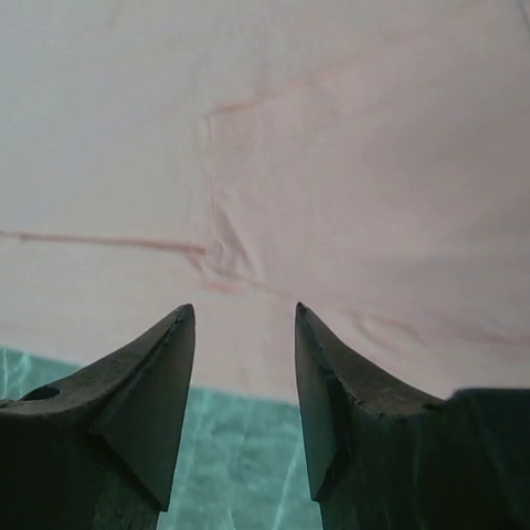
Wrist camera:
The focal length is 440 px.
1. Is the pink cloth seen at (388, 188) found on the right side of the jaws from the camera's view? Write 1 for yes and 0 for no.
1
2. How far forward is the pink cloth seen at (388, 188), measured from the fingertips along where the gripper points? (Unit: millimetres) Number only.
109
